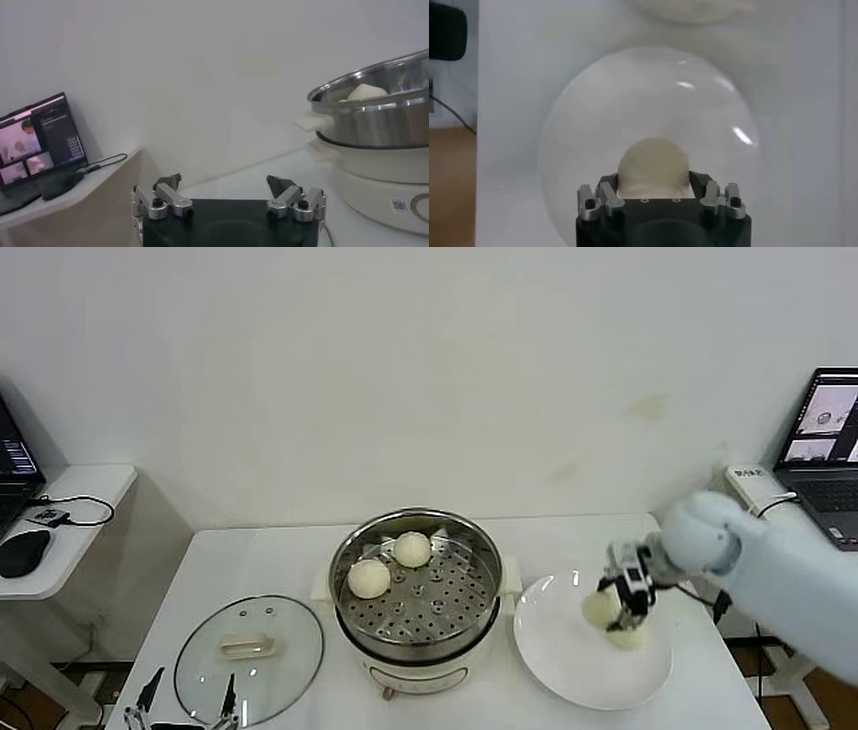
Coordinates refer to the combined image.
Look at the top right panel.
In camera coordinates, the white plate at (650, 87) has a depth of 0.313 metres.
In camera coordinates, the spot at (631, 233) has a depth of 0.129 metres.
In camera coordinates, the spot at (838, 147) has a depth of 0.399 metres.
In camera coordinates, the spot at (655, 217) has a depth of 0.142 metres.
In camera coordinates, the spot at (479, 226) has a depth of 0.274 metres.
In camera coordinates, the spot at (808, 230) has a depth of 0.386 metres.
